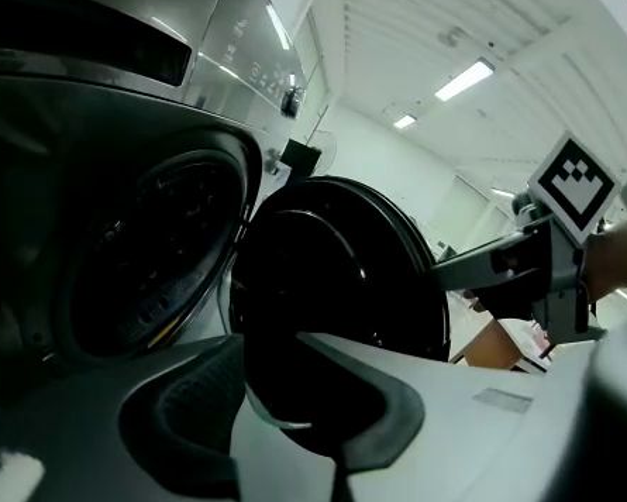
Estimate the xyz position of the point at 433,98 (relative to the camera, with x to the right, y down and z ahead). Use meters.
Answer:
(1.979, -2.299, 2.735)

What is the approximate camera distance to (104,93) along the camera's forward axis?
0.206 ft

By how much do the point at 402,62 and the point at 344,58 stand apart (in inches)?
41.10

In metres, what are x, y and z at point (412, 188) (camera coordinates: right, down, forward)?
(2.376, -1.436, 4.851)

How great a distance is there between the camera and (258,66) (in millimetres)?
186

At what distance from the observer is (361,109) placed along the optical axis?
4.433 meters

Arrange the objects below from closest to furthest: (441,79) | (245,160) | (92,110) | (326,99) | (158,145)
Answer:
(92,110)
(158,145)
(245,160)
(441,79)
(326,99)

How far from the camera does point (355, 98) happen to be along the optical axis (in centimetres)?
426.1

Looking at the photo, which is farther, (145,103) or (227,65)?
(227,65)

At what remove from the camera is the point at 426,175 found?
4755 millimetres

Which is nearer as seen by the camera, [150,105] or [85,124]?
[85,124]

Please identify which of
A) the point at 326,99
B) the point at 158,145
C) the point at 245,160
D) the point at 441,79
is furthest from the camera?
the point at 326,99

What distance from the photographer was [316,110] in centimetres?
387.0

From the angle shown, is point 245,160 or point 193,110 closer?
point 193,110

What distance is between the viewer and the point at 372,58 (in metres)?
2.523

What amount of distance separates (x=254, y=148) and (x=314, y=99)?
4030mm

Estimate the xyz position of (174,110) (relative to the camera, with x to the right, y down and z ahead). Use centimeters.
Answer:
(-10.3, -10.7, 11.9)

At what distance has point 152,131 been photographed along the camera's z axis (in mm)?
112

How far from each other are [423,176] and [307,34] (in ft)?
13.372

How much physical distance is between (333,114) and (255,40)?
524.1cm

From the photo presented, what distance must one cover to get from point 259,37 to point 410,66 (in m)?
3.450

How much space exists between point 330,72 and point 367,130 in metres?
1.721

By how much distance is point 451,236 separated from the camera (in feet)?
16.358
